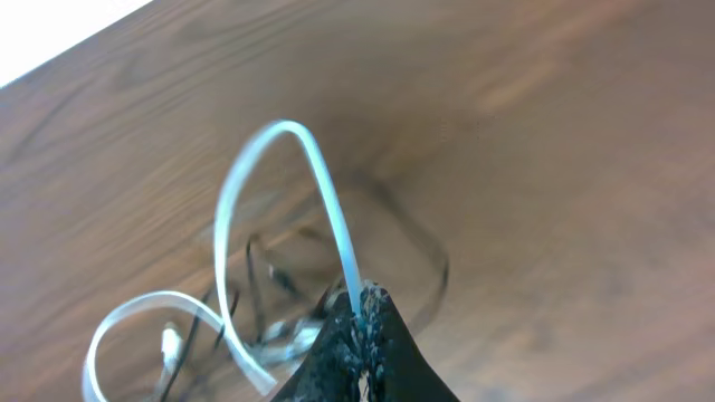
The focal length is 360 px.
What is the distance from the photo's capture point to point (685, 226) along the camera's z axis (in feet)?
0.91

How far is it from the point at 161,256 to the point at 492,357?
29.0 centimetres

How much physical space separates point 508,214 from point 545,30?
7.51 inches

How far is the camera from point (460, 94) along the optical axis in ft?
1.10

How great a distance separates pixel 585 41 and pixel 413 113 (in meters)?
0.17

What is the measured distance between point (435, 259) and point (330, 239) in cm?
8.9

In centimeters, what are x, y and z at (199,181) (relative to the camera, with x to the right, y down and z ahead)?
(-14.7, -1.7, 34.5)

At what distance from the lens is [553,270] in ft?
0.92

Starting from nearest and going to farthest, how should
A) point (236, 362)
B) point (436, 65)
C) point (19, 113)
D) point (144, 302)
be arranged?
point (236, 362)
point (144, 302)
point (436, 65)
point (19, 113)

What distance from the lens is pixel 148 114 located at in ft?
1.24

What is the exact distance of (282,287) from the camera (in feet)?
0.99

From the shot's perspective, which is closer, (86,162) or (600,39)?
(600,39)

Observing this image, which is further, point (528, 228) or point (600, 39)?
point (600, 39)

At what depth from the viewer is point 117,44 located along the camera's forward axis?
41.6 cm

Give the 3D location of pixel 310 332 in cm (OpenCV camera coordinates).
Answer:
(-3.5, 10.6, 28.9)

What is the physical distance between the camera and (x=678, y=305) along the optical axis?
0.855 ft

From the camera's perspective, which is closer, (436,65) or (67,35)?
(436,65)

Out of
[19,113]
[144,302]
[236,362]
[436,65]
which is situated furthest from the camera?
[19,113]

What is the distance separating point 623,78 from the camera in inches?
12.58

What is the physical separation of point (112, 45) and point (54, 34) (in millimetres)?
58

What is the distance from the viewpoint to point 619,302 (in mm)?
266

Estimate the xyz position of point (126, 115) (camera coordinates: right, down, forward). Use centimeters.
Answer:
(-24.1, -8.9, 38.2)

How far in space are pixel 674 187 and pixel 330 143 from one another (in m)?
0.28
